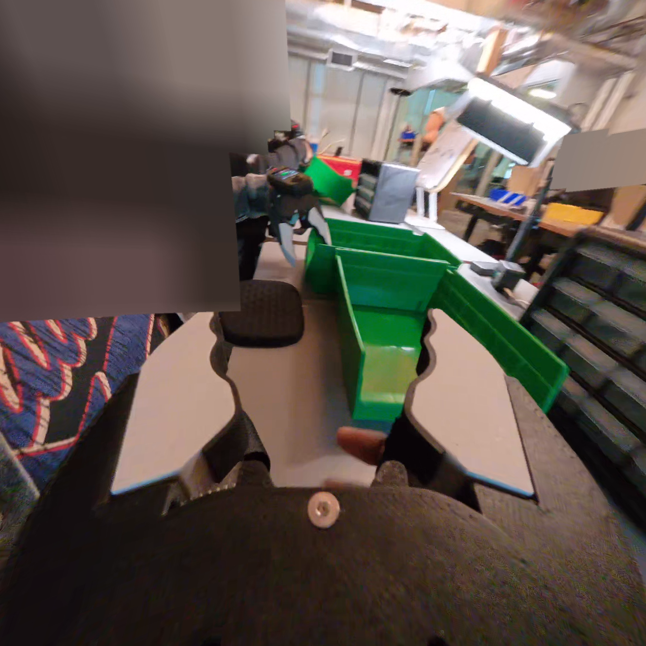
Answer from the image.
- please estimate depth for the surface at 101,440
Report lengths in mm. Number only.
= 65
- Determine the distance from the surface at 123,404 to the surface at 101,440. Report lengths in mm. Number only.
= 11
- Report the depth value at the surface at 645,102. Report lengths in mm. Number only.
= 3778
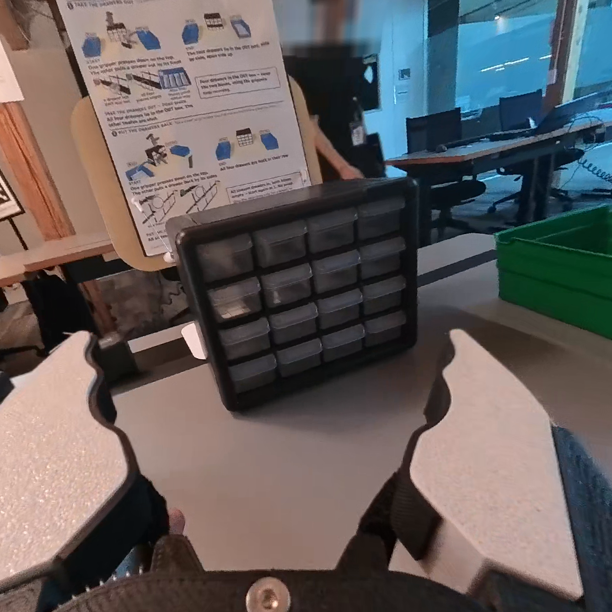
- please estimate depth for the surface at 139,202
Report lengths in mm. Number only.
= 517
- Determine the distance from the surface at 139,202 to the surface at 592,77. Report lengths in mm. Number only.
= 6599
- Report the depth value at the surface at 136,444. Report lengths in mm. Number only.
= 392
